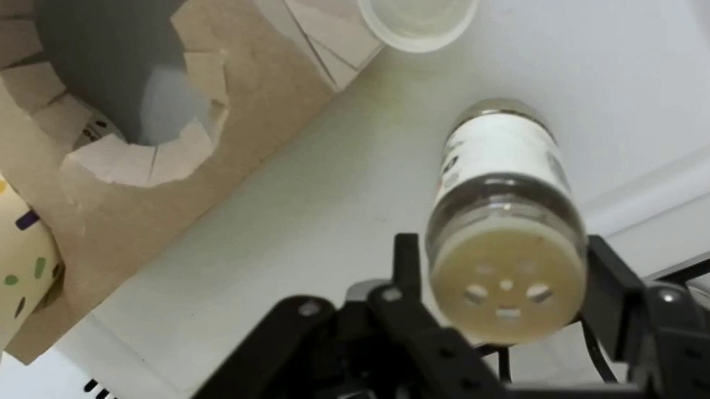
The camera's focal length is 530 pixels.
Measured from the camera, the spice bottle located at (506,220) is 5.4 in away.
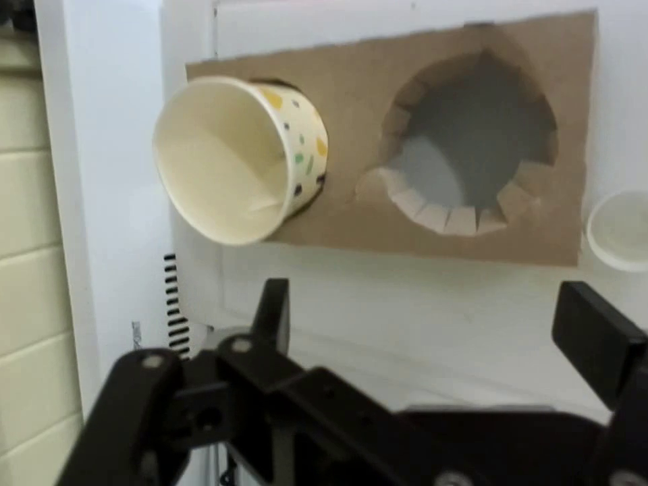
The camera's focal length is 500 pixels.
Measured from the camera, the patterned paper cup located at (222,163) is 11.4 in away.
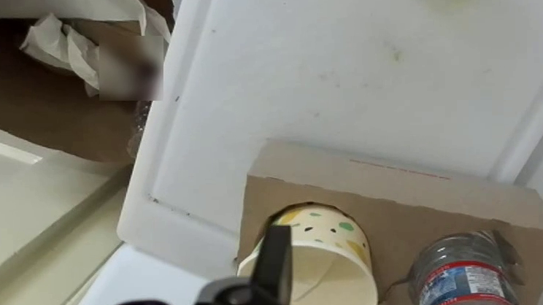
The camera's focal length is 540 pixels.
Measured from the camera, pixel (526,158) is 15.6 in away.
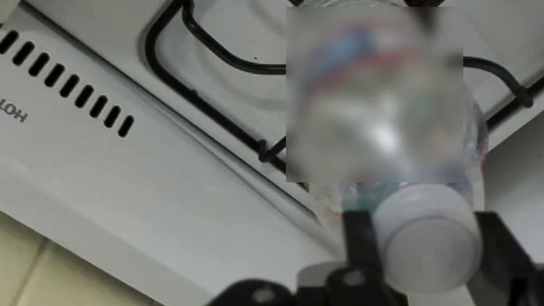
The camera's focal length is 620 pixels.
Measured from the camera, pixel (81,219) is 15.2 in away.
